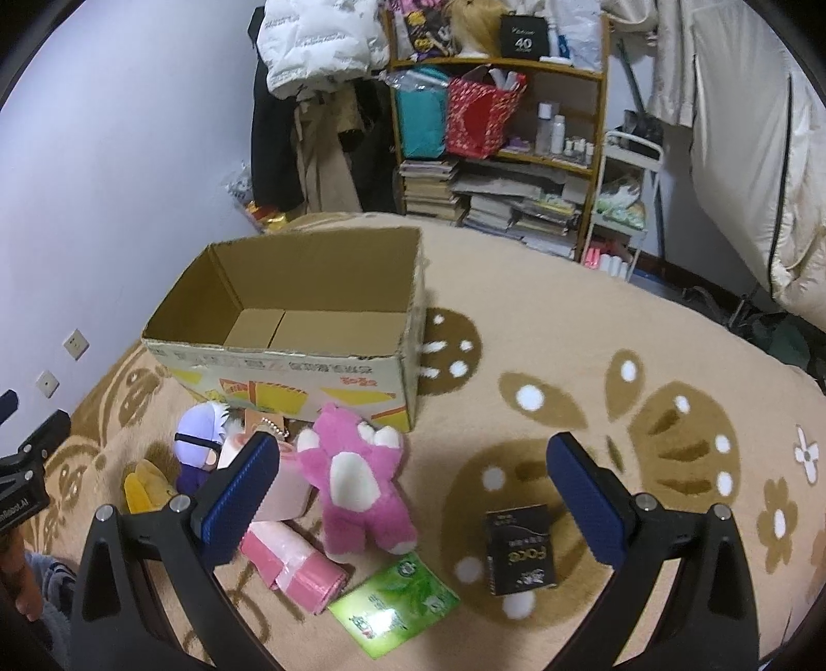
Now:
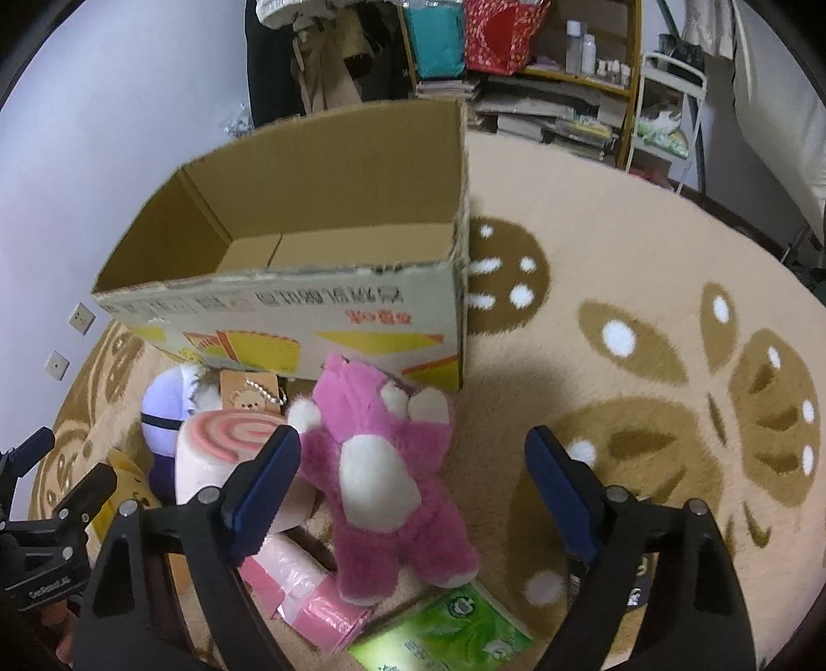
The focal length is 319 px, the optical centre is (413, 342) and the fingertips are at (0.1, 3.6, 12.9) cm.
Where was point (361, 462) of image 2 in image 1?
[343, 468]
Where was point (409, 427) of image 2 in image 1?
[374, 449]
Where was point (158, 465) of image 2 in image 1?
[185, 474]
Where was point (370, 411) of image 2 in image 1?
[350, 438]
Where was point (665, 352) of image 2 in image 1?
[567, 406]
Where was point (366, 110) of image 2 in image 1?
[353, 230]
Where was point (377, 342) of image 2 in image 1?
[356, 396]
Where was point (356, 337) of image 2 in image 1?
[344, 393]
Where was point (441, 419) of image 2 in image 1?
[394, 446]
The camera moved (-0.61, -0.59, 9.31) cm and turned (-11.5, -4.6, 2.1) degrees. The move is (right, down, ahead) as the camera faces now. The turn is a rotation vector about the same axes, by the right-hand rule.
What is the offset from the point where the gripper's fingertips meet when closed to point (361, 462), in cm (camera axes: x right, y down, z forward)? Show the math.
In image 1: (343, 468)
Lens distortion: too large to triangulate
Depth ≈ 12.8 cm
Right of the camera ≈ -2.2 cm
Down from the camera ≈ 5.1 cm
Offset = (right, down, depth) − fingertips = (-2.2, 5.1, 12.8) − (0.1, 3.6, 12.9) = (-2.3, 1.5, -0.1) cm
Would closing now pinch that exact spot? maybe
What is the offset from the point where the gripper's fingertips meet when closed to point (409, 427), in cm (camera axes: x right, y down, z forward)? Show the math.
In image 1: (374, 449)
Lens distortion: too large to triangulate
Depth ≈ 13.7 cm
Right of the camera = (x − centre x) × depth / focal length = (409 − 413) × 13.7 / 319 = -0.2 cm
Down from the camera = (y − centre y) × depth / focal length = (427 − 342) × 13.7 / 319 = 3.7 cm
Offset = (right, down, depth) − fingertips = (-0.2, 3.7, 13.7) − (0.1, 3.6, 12.9) = (-0.3, 0.1, 0.8) cm
Would closing now pinch that exact spot? maybe
